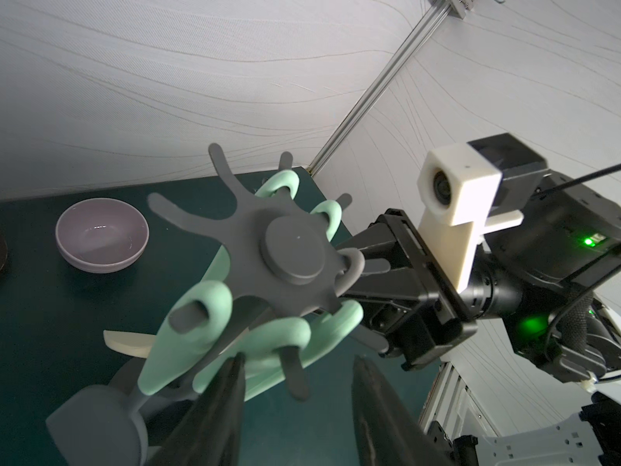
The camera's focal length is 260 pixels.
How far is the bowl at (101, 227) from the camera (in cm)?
40.4
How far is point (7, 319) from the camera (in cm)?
33.1
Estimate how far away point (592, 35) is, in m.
0.50
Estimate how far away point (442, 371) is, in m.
0.75
